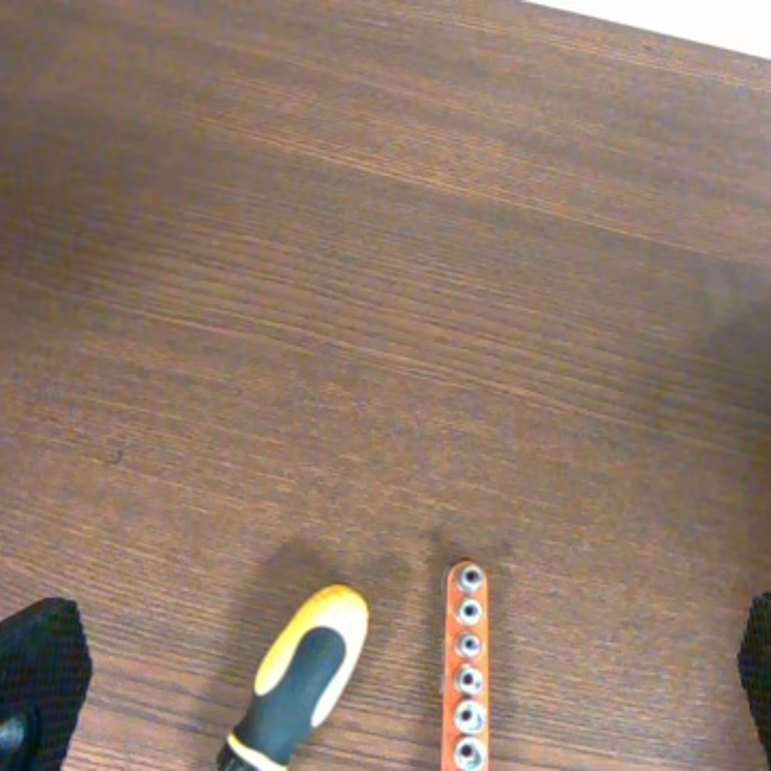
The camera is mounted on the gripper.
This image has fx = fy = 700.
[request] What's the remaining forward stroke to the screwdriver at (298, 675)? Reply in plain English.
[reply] Roughly 0.105 m.
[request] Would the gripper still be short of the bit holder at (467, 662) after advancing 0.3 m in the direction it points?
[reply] nope
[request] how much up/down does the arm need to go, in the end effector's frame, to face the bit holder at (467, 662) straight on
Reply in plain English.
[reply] Nudge it 0.138 m down.
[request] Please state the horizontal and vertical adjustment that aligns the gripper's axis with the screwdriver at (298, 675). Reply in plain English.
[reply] Move 0.043 m to the left and 0.128 m down.
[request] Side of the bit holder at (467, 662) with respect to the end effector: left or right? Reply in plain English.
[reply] Right, judging by the image.
